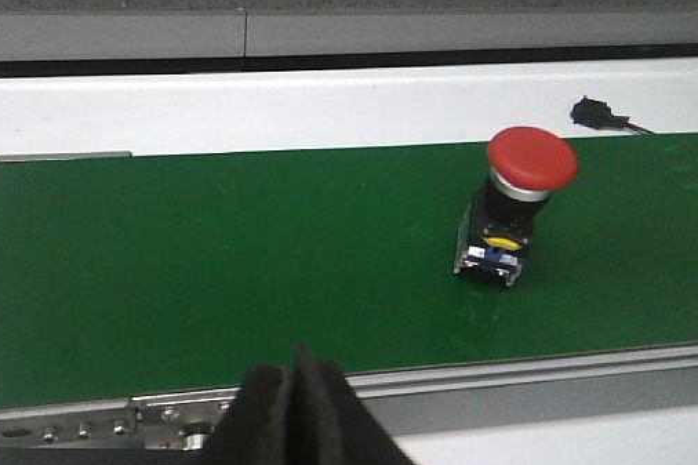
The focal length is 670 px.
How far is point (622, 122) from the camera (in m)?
0.537
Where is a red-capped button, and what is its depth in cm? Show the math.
Position in the image: (527, 155)
Edge pixels: (490, 158), (575, 158)
Apparent size = 575 - 490 = 85 px
Real size ≈ 3.7 cm
Distance = focal length · real size / apparent size = 670 · 3.7 / 85 = 29.2 cm
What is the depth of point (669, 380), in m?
0.359
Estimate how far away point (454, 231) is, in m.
0.365
